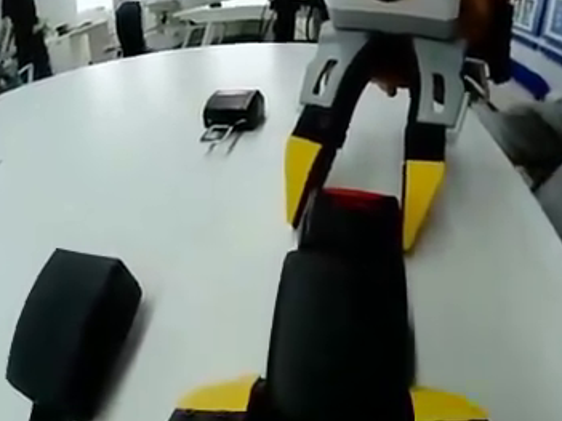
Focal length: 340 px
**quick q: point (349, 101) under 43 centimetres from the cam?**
yes

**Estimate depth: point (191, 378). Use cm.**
That's 12.4 centimetres.

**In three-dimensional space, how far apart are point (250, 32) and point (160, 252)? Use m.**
About 2.568 metres apart.

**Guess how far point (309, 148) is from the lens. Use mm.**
184 millimetres or so.

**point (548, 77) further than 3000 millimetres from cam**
no

